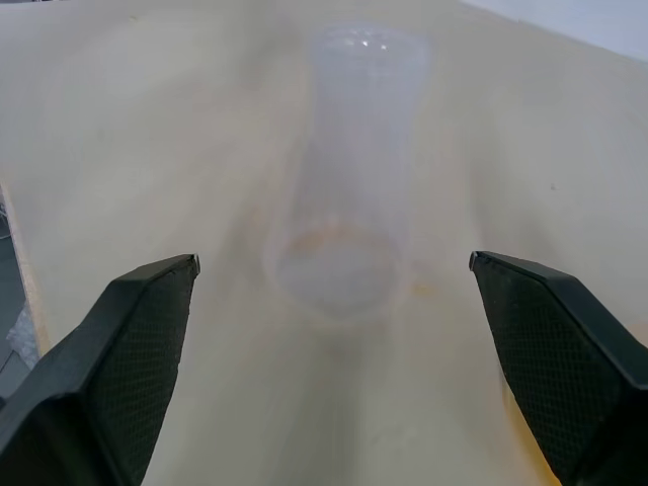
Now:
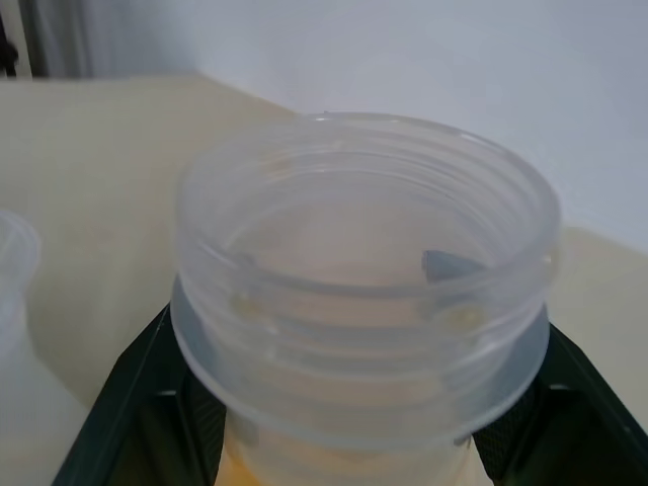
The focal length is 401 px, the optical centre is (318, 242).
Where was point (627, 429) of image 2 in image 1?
on the gripper
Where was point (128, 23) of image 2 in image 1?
out of view
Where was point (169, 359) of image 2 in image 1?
on the gripper
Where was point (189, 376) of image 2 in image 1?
on the gripper
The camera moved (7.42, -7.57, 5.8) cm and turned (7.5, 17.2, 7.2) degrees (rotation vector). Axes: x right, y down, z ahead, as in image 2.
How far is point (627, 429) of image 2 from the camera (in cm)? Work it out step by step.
Match in image 1: it moves with the camera, so can't triangulate
Depth by eye: about 5.9 cm
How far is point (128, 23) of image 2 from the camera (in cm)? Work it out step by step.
Match in image 1: out of view, so can't triangulate
Depth by eye: about 87.1 cm
